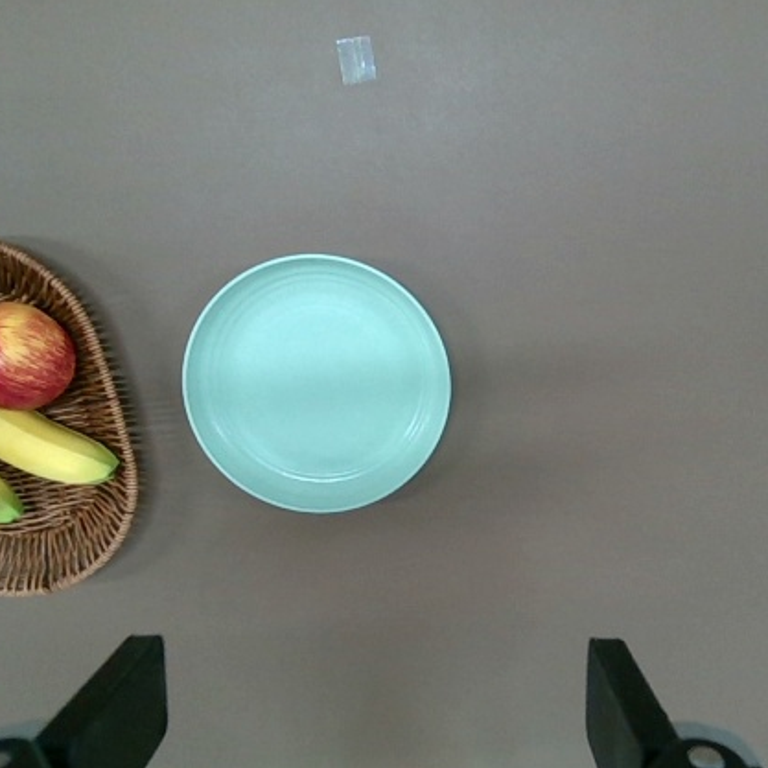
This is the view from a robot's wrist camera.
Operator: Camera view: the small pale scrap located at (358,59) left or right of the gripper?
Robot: Left
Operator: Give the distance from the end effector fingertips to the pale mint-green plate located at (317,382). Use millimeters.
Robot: 398 millimeters
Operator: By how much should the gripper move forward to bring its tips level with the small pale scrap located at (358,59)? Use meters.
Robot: 0.362 meters
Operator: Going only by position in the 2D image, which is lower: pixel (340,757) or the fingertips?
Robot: Pixel (340,757)
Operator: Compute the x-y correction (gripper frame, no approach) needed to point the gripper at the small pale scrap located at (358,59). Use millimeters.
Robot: Left by 37 millimeters, up by 260 millimeters
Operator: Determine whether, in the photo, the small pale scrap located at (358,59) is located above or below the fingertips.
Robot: Above
